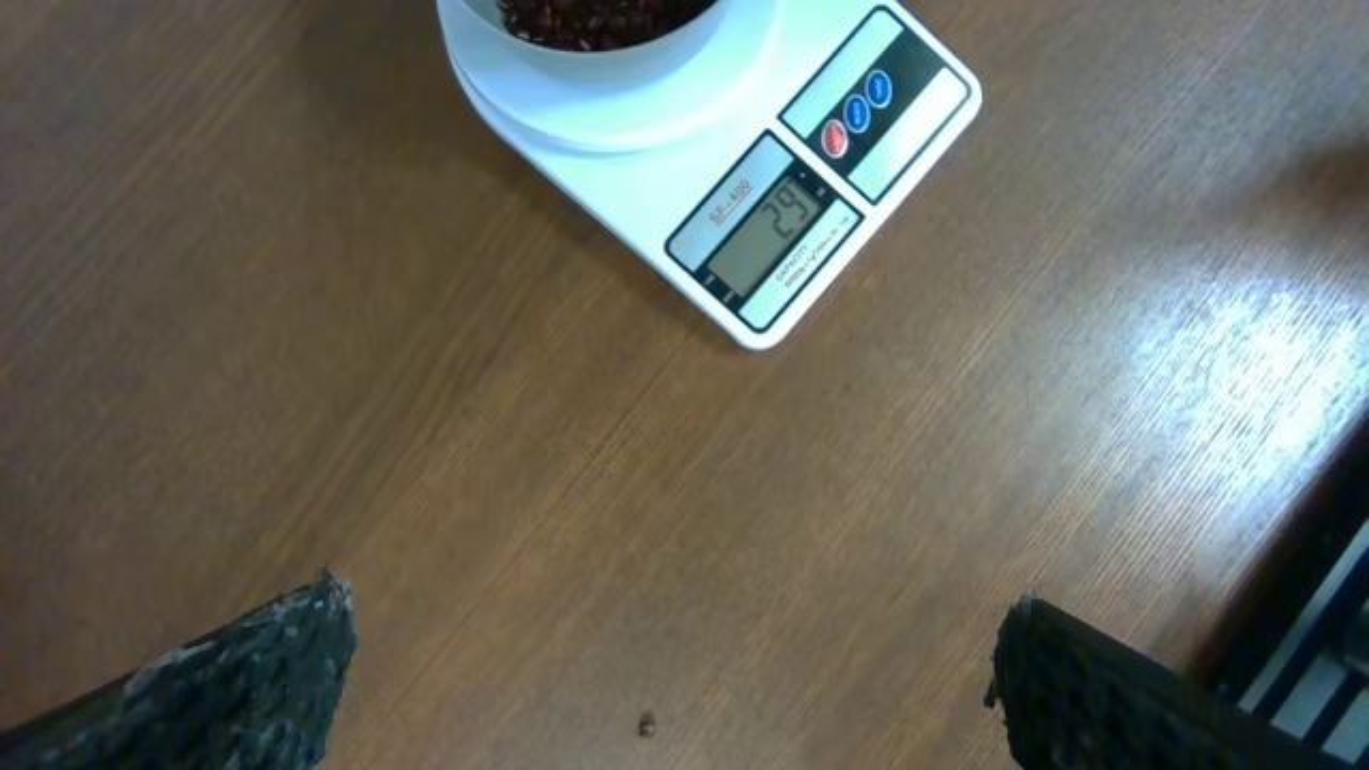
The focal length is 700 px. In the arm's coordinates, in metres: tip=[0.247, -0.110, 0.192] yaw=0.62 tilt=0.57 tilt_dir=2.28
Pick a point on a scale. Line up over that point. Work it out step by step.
Scale: at (739, 137)
Going straight down, the gripper lands at: (709, 517)
Error right in the picture: about 0.012 m
Error up in the picture: about 0.158 m
Picture right, in the arm's axes = (cos(yaw), sin(yaw)) = (cos(0.62), sin(0.62)) = (0.814, 0.581)
Picture up, in the arm's axes = (-sin(yaw), cos(yaw)) = (-0.581, 0.814)
Move = error right * picture right + error up * picture up = 0.012 * (0.814, 0.581) + 0.158 * (-0.581, 0.814) = (-0.082, 0.136) m
New position = tip + move = (0.247, -0.110) + (-0.082, 0.136) = (0.165, 0.026) m
Distance to move = sqrt((-0.082)^2 + 0.136^2) = 0.159 m
Lined up to begin with (within 0.02 m)? 0.159 >= 0.02, so no
